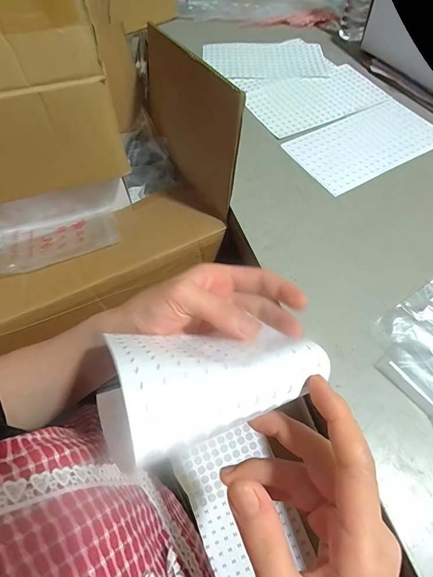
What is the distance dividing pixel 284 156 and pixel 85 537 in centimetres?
49.0

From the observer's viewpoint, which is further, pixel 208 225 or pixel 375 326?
pixel 208 225

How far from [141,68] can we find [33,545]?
2.275ft

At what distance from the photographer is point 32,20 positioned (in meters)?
0.314

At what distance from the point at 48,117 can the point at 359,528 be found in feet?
1.511

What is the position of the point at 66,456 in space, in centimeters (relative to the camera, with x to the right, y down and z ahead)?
(-9.3, 10.4, 20.6)

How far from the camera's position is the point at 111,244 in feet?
1.583

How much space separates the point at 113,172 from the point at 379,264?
14.33 inches

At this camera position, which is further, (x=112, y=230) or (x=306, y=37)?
(x=306, y=37)

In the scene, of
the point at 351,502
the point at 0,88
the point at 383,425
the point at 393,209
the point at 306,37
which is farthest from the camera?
the point at 306,37

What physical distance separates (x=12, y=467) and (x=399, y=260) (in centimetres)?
41.6

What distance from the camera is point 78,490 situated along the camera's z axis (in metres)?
0.196

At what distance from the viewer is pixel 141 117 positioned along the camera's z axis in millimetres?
613

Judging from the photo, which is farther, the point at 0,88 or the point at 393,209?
the point at 393,209

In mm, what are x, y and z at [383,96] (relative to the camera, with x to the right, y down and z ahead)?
(282, -325, 561)

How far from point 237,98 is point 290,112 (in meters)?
0.231

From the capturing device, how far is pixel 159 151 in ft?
1.965

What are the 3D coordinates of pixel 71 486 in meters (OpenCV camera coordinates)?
(-0.085, 0.116, 0.194)

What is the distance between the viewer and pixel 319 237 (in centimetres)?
42.1

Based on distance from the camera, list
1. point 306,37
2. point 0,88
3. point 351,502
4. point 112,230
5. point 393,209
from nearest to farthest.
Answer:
point 351,502
point 0,88
point 393,209
point 112,230
point 306,37

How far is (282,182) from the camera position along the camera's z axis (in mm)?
470

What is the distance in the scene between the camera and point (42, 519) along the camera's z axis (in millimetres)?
173

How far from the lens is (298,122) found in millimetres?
536
